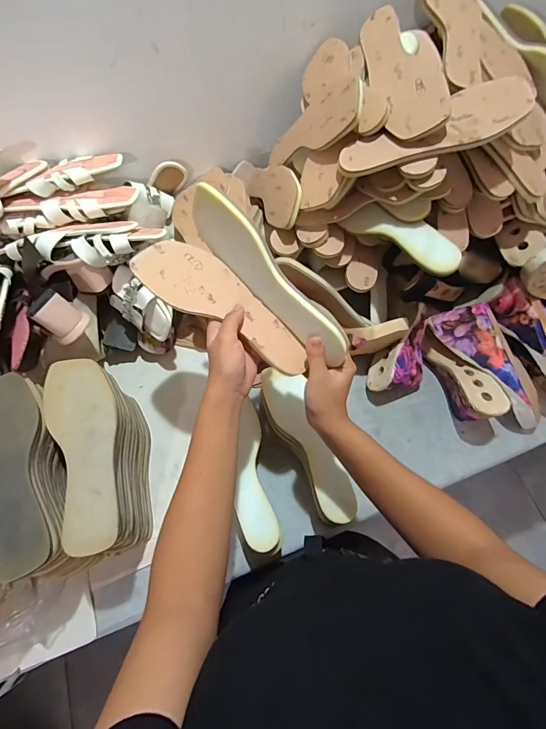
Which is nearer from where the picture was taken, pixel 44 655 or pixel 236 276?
pixel 236 276

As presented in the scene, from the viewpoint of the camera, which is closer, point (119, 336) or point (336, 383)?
point (336, 383)

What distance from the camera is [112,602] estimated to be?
527 millimetres

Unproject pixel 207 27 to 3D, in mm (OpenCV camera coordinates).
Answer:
(-97, -500, 542)

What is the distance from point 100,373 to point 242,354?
214 mm

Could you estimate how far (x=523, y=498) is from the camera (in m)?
1.322

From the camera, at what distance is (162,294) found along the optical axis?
0.412 m

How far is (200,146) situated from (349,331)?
0.450m

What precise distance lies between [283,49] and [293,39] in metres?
0.020

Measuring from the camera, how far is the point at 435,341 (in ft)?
2.204

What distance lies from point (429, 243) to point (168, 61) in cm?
48.1

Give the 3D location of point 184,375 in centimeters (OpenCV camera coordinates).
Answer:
(-16.4, 2.1, 67.4)

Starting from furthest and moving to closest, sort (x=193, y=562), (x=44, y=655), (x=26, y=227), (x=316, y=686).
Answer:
1. (x=26, y=227)
2. (x=44, y=655)
3. (x=316, y=686)
4. (x=193, y=562)

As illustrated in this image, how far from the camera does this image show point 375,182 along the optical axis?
53.1 cm

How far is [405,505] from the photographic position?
1.253ft

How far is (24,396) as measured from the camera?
18.80 inches

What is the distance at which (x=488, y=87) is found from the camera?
0.483m

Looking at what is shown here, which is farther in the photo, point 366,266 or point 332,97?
point 366,266

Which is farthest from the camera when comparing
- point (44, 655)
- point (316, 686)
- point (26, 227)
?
point (26, 227)

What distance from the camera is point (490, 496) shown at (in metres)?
1.354

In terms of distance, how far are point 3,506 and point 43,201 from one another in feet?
1.450

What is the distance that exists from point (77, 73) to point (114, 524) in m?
0.632

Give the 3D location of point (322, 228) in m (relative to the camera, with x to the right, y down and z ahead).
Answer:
(0.078, -0.215, 0.575)
